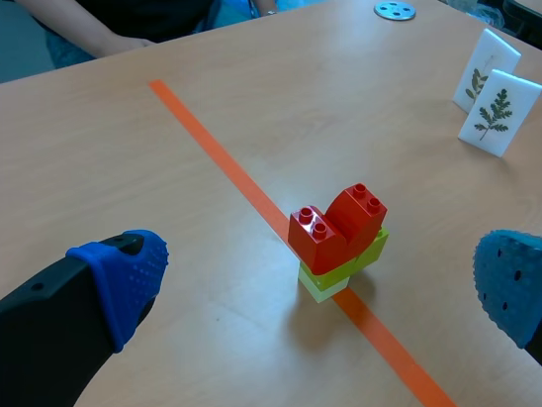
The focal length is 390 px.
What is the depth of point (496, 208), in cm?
40.4
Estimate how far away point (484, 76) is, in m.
0.477
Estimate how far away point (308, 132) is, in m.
0.458
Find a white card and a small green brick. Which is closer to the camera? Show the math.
White card: at (505, 102), depth: about 42.9 cm
Small green brick: at (371, 254), depth: about 31.1 cm
Depths: 31.1 < 42.9
Answer: small green brick
